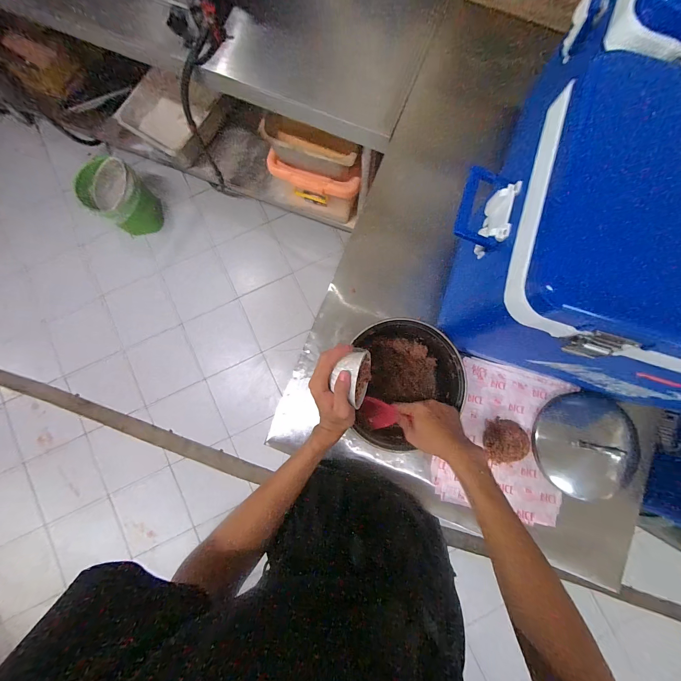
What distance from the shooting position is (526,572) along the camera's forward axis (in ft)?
1.11

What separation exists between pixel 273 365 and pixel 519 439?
43.02 inches

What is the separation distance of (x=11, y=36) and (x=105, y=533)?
2.10 metres

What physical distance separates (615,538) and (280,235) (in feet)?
5.29

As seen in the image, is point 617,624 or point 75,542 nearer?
point 75,542

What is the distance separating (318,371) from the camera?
0.47 meters

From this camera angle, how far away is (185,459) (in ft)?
4.74

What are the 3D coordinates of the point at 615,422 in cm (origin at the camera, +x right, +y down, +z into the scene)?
(61.6, 18.3, 66.6)

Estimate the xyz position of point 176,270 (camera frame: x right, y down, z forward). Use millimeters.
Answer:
(-871, -371, 1582)

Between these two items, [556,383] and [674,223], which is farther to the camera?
[556,383]

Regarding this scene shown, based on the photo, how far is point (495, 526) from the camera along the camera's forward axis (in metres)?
0.37

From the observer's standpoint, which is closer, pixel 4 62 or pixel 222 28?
pixel 222 28

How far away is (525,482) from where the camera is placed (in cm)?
64.7

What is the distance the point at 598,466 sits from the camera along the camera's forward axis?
69.9 centimetres

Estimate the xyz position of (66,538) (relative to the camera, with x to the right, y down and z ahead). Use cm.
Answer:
(-121.1, 87.6, 131.4)

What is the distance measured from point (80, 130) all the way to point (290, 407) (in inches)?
73.71

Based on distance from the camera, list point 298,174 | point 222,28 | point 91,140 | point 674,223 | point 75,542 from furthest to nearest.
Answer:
point 91,140 → point 75,542 → point 298,174 → point 222,28 → point 674,223

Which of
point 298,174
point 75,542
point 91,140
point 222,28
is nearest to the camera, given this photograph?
point 222,28

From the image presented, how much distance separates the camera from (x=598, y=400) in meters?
0.69

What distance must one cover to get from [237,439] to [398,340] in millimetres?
1078

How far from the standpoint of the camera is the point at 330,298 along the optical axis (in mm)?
686

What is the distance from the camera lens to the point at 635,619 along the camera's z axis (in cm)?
160.1

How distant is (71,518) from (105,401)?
1.697ft
